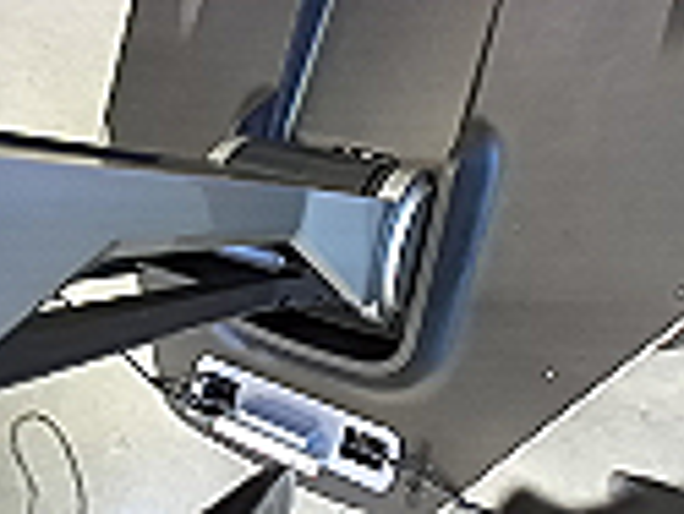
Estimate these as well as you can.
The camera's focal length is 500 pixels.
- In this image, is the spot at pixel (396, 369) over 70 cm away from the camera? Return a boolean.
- false
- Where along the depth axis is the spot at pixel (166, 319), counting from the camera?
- 22.7 cm
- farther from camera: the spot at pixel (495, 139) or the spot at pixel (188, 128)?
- the spot at pixel (188, 128)
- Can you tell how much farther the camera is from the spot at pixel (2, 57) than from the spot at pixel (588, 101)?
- 74.1 cm
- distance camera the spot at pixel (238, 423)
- 45.2 cm
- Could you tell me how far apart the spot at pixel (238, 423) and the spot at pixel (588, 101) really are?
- 39.6 cm
